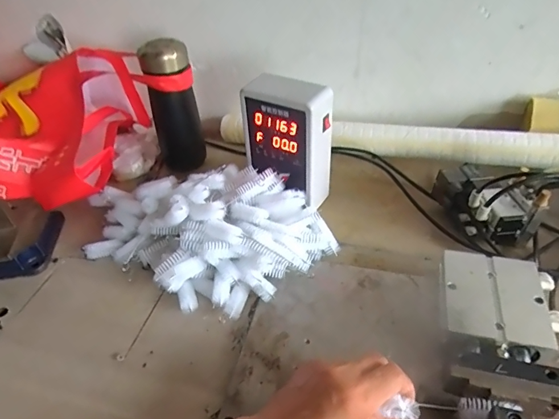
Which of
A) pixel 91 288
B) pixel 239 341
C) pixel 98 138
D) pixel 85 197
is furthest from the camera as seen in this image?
pixel 98 138

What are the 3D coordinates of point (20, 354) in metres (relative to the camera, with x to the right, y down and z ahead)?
(-0.286, 0.161, 0.465)

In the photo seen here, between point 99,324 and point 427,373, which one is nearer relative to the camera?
point 427,373

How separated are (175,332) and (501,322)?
1.131 feet

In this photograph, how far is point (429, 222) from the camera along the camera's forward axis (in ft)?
1.972

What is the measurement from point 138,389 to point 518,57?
26.25 inches

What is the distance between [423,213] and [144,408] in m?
0.442

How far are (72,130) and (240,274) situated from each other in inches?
13.93

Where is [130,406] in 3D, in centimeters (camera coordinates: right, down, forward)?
(-14.7, 19.5, 41.6)

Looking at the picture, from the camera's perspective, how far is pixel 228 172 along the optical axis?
61.1 cm

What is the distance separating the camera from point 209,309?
50.2cm

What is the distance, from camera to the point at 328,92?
0.532 meters

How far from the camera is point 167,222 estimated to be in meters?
0.515

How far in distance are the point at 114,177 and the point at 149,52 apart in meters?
0.215

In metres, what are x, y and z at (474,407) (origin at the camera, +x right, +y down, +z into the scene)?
(0.169, 0.172, 0.365)

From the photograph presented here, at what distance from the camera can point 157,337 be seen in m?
0.478

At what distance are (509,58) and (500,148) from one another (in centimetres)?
13.6

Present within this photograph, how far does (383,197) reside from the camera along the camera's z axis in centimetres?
65.1

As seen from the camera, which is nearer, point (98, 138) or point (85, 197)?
point (85, 197)

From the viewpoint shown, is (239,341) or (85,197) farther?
(85,197)

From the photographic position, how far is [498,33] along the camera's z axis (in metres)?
0.607

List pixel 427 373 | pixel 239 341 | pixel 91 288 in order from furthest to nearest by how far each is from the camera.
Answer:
pixel 91 288, pixel 239 341, pixel 427 373

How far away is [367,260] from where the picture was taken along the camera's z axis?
55.5 centimetres
